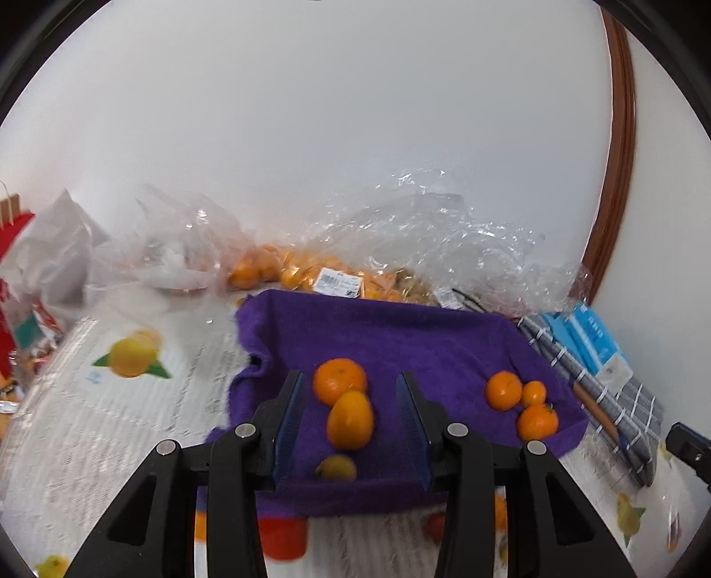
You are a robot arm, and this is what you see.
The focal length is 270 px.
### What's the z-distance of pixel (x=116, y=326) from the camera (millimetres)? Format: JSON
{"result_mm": 214}

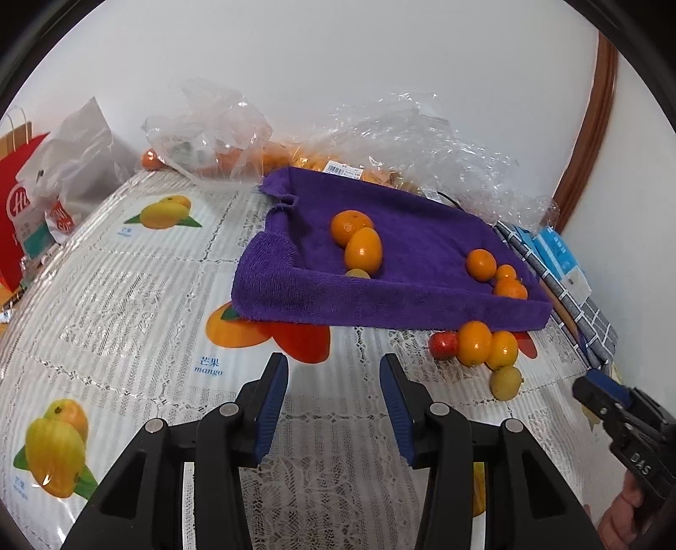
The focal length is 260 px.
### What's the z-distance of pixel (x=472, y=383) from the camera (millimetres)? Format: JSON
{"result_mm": 175}

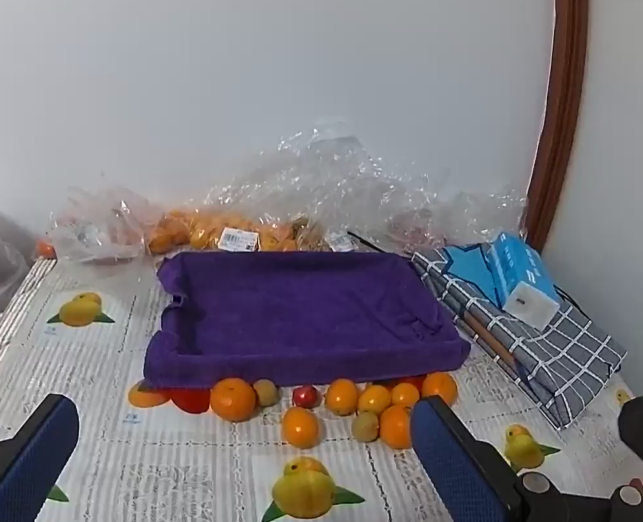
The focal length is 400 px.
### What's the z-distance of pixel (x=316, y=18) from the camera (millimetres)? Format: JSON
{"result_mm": 560}

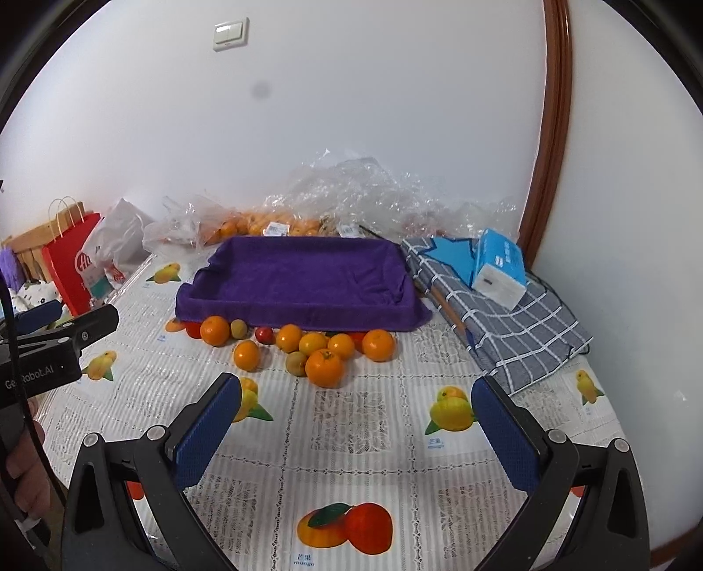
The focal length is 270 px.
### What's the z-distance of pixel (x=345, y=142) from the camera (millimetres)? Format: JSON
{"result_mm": 545}

